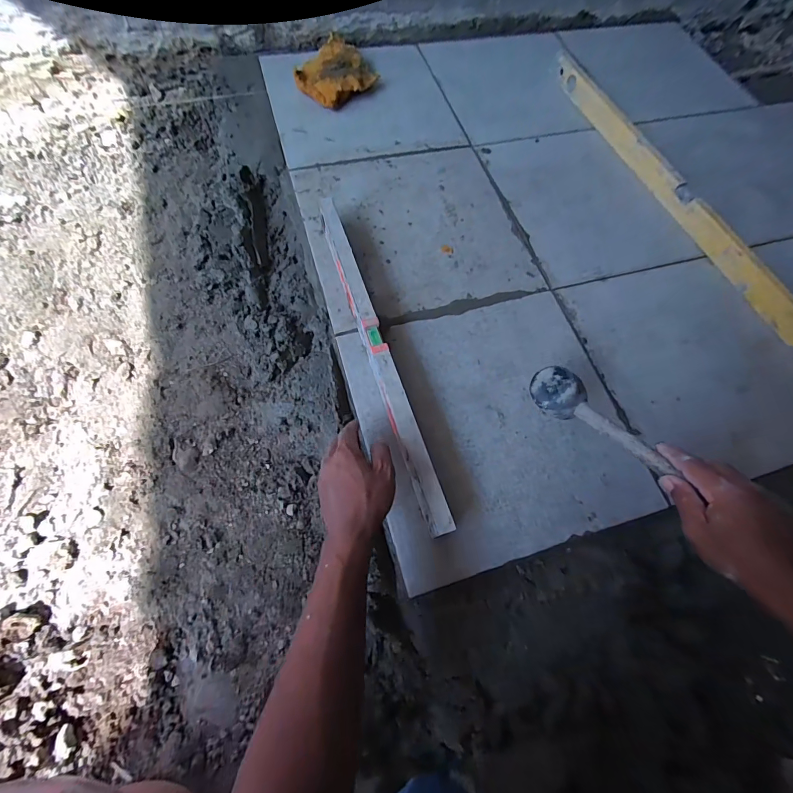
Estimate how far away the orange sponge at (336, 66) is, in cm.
88.0
